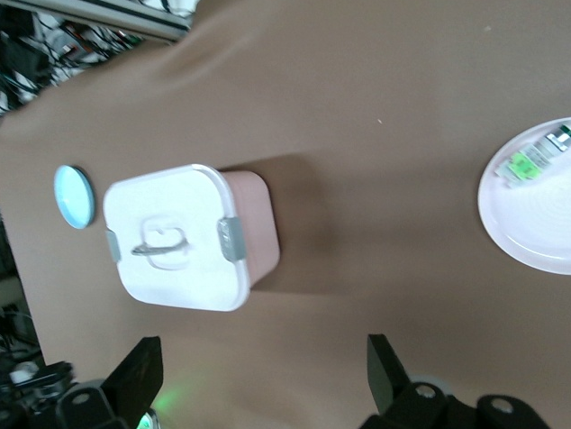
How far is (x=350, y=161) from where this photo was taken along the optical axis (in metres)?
0.551

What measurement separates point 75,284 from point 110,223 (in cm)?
63.8

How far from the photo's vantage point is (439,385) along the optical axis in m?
0.545

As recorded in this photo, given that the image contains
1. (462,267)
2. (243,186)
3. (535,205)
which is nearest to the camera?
(535,205)

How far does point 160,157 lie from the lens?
31.14 inches

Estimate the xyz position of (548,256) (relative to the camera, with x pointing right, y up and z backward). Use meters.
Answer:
(0.328, -0.052, -0.428)

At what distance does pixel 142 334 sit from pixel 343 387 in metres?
0.623

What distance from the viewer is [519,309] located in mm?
464

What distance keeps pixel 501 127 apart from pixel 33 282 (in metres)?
1.597

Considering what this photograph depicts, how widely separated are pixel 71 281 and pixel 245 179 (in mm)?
921

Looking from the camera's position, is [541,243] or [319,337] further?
[319,337]

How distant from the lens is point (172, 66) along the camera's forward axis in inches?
28.07

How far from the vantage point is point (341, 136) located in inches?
21.67

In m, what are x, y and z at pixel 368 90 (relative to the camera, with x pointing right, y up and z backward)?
(0.123, 0.183, -0.513)

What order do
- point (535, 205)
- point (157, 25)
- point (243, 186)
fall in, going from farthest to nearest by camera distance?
point (157, 25)
point (243, 186)
point (535, 205)

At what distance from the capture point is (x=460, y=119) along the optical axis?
45.6 centimetres

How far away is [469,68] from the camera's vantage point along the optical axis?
43.9cm

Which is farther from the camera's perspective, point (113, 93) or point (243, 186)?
point (113, 93)

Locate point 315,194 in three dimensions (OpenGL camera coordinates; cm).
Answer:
(5.2, 3.5, -59.7)

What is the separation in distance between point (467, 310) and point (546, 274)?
0.111 metres

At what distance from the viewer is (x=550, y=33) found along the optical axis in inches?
15.38

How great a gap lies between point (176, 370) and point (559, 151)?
95.2 centimetres

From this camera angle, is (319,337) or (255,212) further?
(319,337)
